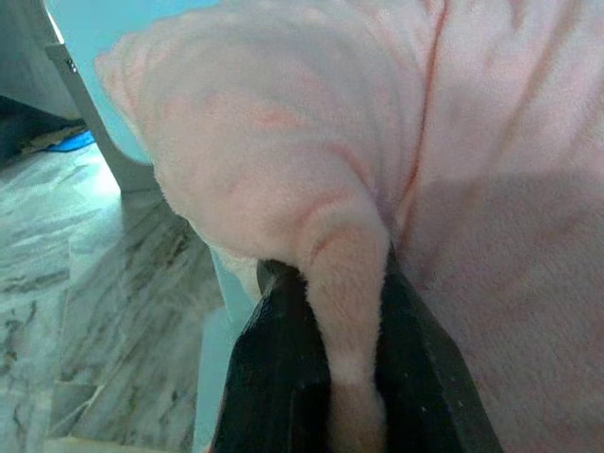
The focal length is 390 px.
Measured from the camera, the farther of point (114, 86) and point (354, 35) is point (114, 86).
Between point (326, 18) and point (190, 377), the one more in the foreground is point (326, 18).
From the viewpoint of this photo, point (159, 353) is 77.1 centimetres away.
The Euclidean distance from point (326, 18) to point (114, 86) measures 8.0 centimetres.
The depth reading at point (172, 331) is 81.4 centimetres.
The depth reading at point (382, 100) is 10.2 centimetres.
